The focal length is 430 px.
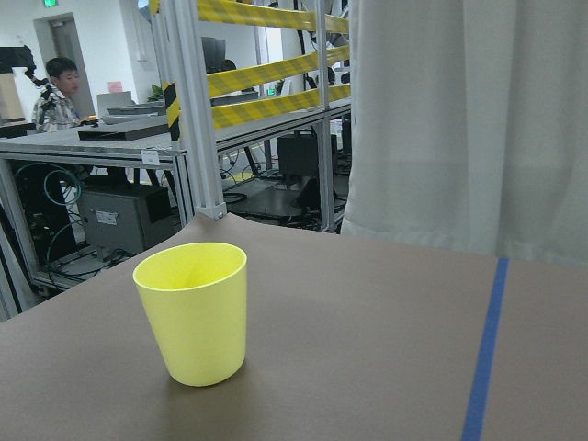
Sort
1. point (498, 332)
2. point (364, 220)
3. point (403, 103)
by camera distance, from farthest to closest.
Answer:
point (364, 220), point (403, 103), point (498, 332)

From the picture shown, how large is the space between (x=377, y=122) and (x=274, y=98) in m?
1.036

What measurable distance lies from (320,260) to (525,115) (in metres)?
0.666

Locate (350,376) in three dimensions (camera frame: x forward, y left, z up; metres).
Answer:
(0.312, -0.041, -0.113)

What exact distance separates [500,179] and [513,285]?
562 millimetres

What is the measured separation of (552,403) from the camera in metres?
0.275

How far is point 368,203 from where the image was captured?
114.0cm

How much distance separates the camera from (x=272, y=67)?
1.957 m

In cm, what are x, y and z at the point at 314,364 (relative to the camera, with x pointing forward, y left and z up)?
(32.8, -1.6, -10.9)

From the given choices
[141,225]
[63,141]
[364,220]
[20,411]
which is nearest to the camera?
[20,411]

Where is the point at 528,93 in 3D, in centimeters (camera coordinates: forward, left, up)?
(88.4, -48.8, 26.8)

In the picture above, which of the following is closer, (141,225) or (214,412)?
(214,412)

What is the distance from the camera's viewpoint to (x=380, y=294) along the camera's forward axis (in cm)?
42.1

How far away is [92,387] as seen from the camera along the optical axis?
0.317 m

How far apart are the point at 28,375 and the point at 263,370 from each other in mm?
187

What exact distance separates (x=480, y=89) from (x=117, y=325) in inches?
32.06

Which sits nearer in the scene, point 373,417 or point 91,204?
point 373,417

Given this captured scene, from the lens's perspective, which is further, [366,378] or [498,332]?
[498,332]

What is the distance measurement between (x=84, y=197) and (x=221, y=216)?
1.841 meters

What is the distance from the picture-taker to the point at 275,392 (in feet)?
0.984

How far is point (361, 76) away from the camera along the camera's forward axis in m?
1.044

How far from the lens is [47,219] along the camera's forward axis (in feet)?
7.486

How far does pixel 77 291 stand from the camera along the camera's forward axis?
458 mm
